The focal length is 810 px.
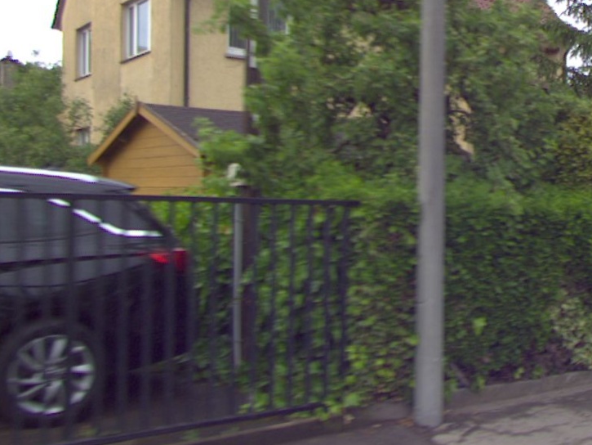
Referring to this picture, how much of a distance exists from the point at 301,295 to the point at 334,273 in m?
0.28

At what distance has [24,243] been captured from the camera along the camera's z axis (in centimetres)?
494

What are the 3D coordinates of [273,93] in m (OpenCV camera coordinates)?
(-0.16, -1.04, 6.95)

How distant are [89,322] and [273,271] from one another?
3.73 feet

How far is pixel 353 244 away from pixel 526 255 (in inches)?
54.2

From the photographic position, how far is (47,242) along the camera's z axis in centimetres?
502

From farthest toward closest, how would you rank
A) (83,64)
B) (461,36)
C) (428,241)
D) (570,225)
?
1. (83,64)
2. (570,225)
3. (461,36)
4. (428,241)

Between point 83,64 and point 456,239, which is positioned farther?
point 83,64

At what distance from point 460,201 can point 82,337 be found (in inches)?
97.0

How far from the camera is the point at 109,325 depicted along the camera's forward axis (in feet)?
15.6

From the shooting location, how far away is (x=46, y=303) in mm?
4295

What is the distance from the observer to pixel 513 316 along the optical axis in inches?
223

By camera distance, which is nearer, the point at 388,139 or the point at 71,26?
the point at 388,139

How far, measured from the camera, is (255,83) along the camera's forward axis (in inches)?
227

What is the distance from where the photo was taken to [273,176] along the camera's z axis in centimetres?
582

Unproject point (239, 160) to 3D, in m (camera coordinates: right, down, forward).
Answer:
(-0.35, -0.40, 5.57)

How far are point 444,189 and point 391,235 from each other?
503 mm

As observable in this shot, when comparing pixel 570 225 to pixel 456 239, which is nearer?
pixel 456 239

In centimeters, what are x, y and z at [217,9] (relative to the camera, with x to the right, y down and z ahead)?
(-49, -135, 551)

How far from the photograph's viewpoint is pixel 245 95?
18.3 feet

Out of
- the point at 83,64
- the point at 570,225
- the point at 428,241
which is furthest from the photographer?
the point at 83,64

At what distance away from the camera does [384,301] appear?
200 inches

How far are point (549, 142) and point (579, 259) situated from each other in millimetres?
912
